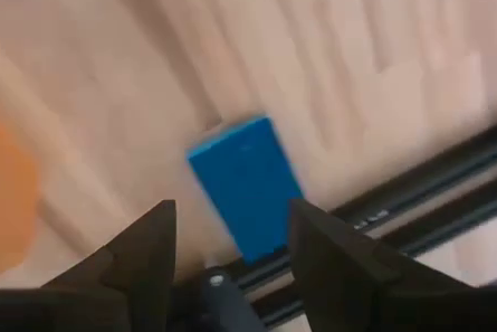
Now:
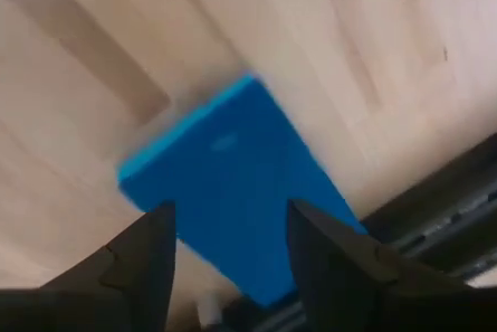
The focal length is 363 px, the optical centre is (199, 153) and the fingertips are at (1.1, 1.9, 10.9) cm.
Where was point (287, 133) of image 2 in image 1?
[278, 155]
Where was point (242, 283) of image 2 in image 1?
[240, 240]
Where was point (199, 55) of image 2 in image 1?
[239, 96]
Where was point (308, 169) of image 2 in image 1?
[287, 179]
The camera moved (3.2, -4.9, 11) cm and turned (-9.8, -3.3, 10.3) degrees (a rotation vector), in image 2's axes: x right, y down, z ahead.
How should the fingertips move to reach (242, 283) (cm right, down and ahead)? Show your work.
Same point in image 1: (240, 240)
Lens distortion: small
Without the rotation = (240, 240) rotated by (9.8, 3.3, -10.3) degrees = (269, 167)
Disparity in y = 167 - 283 = -116 px
Pixels from centre = 167 - 153 = 14 px
Depth = (focal length * move down - pixels from centre * move ahead) / disparity = (363 * (-4.9) - 14 * 11) / (-116) = (-1778.7 - 154) / (-116) = -1932.7 / (-116) = 16.7 cm
Right of the camera = (x - centre x) * depth / focal length = (242 - 199) * 16.7 / 363 = 2.0 cm
Down from the camera = (y - centre y) * depth / focal length = (283 - 153) * 16.7 / 363 = 6.0 cm
Offset = (right, down, depth) - fingertips = (2.0, 6.0, 16.7) - (1.1, 1.9, 10.9) = (0.9, 4.1, 5.8) cm
Would closing now pinch that exact spot? no
